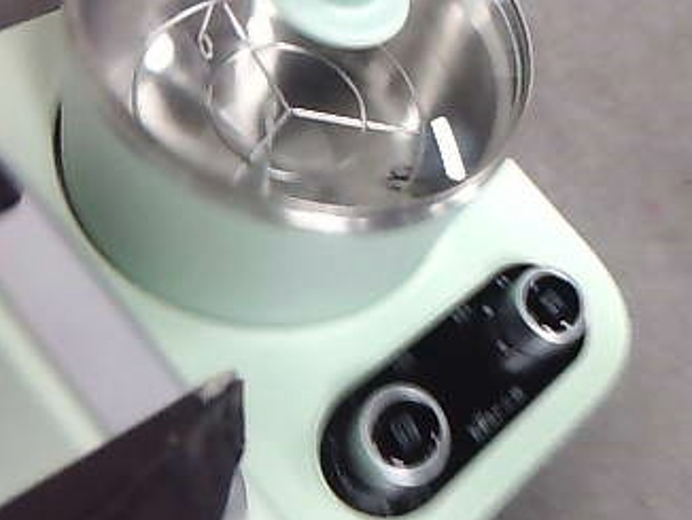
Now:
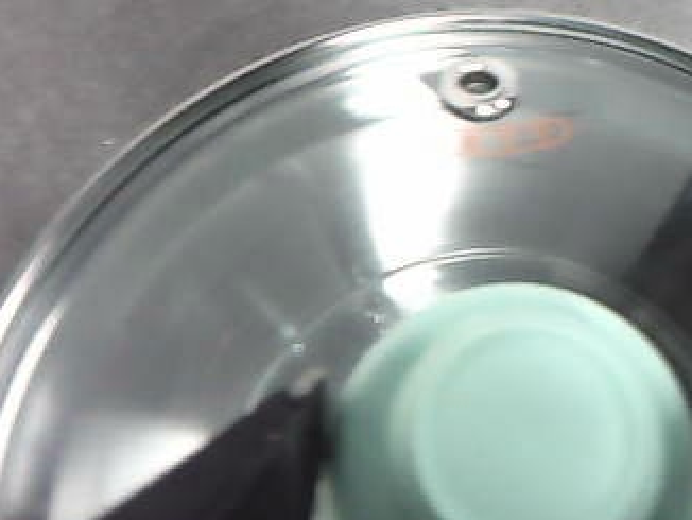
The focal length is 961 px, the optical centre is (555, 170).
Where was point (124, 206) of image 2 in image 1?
out of view
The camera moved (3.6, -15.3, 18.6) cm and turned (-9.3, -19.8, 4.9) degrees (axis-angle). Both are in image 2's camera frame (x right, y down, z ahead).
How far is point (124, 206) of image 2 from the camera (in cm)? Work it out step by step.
In image 1: out of view, so can't triangulate
Depth: about 15.4 cm
